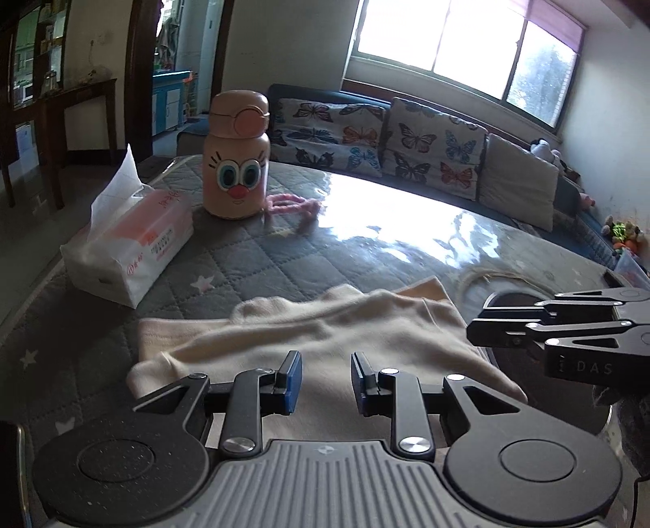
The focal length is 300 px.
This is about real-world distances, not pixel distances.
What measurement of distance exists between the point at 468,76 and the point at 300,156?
1.877 metres

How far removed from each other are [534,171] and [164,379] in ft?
6.959

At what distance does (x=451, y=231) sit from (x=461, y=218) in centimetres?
8.0

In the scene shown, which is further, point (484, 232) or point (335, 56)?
point (335, 56)

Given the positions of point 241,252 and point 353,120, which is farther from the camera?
point 353,120

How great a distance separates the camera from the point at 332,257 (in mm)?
333

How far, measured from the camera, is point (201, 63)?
9.349 feet

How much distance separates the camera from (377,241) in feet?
1.234

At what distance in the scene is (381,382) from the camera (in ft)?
0.330

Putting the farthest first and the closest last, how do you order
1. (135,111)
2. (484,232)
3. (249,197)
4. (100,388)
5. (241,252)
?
(135,111) → (484,232) → (249,197) → (241,252) → (100,388)

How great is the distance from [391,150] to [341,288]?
5.077 feet

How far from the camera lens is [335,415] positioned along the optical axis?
6.62 inches

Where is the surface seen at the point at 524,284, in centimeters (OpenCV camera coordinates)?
(29.8, 0.4, 38.3)

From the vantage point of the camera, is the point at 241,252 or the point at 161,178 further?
the point at 161,178

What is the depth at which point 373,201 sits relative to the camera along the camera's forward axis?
0.468 meters

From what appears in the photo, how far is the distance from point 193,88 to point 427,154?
3116 mm

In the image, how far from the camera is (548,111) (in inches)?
76.10

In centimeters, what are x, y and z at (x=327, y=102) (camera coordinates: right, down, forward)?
(-0.1, -106.0, 155.2)

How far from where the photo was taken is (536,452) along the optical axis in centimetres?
4.7

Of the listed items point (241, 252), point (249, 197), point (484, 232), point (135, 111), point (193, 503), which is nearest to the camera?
point (193, 503)

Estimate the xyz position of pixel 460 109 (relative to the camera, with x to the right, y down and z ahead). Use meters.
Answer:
(1.123, -1.464, 2.050)

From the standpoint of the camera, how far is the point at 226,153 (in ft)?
0.961

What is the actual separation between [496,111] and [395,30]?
1116 millimetres
